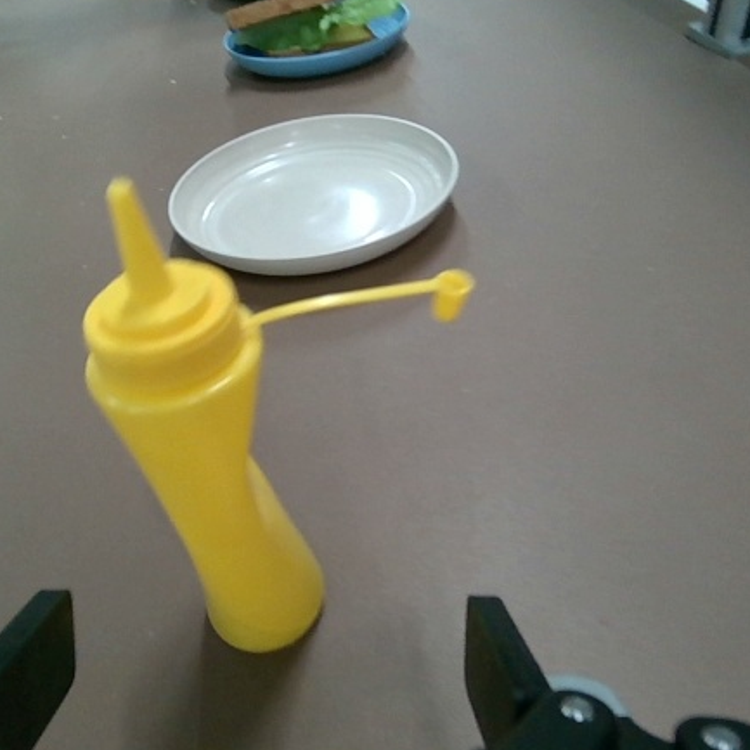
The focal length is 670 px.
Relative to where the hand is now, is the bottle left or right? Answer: left
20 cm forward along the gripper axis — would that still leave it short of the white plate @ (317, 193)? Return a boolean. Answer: True
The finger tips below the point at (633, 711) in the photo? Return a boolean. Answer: False
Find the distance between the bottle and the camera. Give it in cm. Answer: 15.5
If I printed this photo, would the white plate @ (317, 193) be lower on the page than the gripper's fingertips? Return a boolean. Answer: False
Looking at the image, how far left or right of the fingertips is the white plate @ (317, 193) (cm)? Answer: 1.3 to the right
